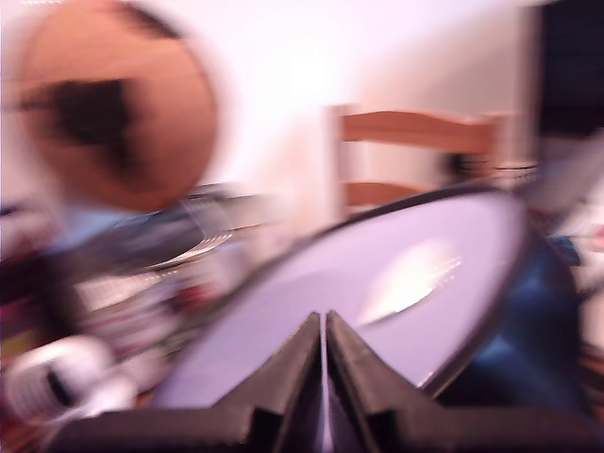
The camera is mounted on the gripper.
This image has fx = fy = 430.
The distance between the lens and point (365,201) is 30.2 in.
The distance between the lens and point (291,353) is 4.0 in.
The distance between the lens and point (340,387) is 3.9 in.
The distance between the lens and point (102,426) is 2.2 in.
The distance between the lens and point (354,375) is 3.6 in.
The distance between the lens and point (352,345) is 4.1 in.
